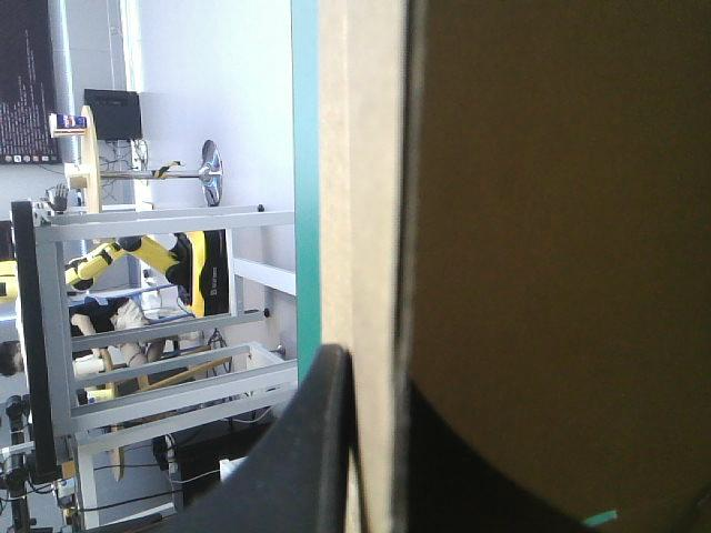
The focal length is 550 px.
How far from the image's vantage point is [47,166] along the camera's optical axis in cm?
391.2

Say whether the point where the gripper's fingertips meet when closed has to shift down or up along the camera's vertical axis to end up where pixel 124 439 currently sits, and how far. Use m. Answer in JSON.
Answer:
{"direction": "down", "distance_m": 0.490}

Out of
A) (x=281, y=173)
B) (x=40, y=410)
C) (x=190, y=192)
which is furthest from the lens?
(x=190, y=192)

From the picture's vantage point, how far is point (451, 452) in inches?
2.96

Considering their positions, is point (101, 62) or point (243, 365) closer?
point (243, 365)

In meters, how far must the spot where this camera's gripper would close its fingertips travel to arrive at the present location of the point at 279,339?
2.359

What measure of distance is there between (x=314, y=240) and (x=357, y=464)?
0.431 meters

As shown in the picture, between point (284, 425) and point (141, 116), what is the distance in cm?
442.8

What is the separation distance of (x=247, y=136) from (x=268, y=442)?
2.624 m

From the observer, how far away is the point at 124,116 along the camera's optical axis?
160.02 inches

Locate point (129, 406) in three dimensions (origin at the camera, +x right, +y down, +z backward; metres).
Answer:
(-0.543, 0.412, -1.357)

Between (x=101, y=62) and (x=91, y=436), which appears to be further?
(x=101, y=62)

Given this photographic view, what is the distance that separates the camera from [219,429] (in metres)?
2.395

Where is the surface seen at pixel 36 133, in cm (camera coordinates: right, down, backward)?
(-219.6, -73.6, -386.9)

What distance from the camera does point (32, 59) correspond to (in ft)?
12.674

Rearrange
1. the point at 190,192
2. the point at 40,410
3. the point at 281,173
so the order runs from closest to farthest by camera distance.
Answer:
the point at 40,410, the point at 281,173, the point at 190,192

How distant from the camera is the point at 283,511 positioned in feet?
0.203

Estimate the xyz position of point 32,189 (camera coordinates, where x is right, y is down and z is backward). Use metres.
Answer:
(-2.214, -0.347, -3.860)

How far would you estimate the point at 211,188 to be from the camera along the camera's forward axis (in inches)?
118.93

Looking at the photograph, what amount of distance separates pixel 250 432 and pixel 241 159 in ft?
4.205

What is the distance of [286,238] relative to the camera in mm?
2336

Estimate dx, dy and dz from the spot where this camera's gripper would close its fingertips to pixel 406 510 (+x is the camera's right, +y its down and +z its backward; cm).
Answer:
(0.5, -0.1, 5.7)

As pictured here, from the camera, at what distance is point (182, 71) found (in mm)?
3273

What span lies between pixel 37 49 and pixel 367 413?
4.582 metres

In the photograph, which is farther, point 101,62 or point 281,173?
point 101,62

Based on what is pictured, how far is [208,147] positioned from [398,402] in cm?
307.0

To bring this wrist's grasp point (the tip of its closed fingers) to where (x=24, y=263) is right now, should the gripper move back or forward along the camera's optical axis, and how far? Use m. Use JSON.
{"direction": "forward", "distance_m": 1.064}
